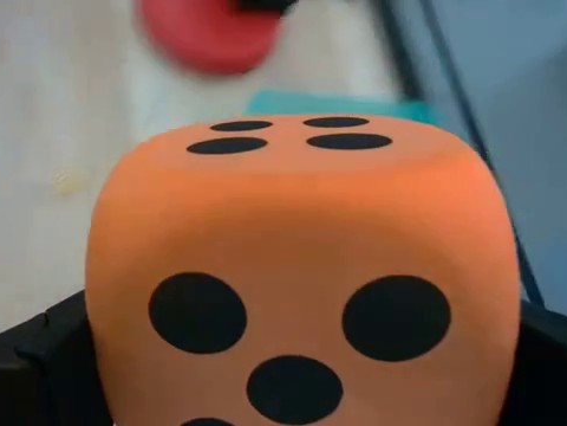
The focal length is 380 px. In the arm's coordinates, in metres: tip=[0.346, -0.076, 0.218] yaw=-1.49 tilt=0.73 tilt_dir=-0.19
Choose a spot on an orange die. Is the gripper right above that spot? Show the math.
Orange die: at (301, 285)
Spot straight below the gripper: (283, 279)
Error right in the image ≈ -0.012 m (measured parallel to the ground, though from here the point appears right of the landing spot)
Error up in the image ≈ -0.009 m
Image right, in the arm's axes = (cos(yaw), sin(yaw)) = (cos(-1.49), sin(-1.49)) = (0.081, -0.997)
Image up, in the arm's axes = (-sin(yaw), cos(yaw)) = (0.997, 0.081)
Move = error right * image right + error up * image up = -0.012 * (0.081, -0.997) + (-0.009) * (0.997, 0.081) = (-0.010, 0.011) m
Target = tip + move = (0.346, -0.076) + (-0.010, 0.011) = (0.336, -0.065) m
Distance to move = sqrt((-0.010)^2 + 0.011^2) = 0.015 m
Lined up (within 0.02 m)? 0.015 < 0.02, so yes
